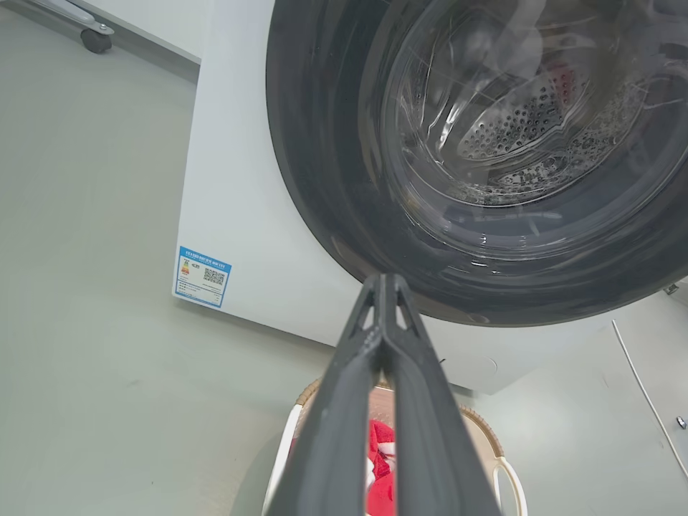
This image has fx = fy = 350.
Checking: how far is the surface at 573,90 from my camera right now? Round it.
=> 34 cm.
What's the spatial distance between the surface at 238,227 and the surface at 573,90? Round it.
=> 41 cm.
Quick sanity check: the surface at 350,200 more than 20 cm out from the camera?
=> Yes.
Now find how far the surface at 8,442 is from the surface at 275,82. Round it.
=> 45 cm.
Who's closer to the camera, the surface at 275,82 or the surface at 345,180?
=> The surface at 275,82.
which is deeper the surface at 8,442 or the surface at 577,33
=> The surface at 8,442.
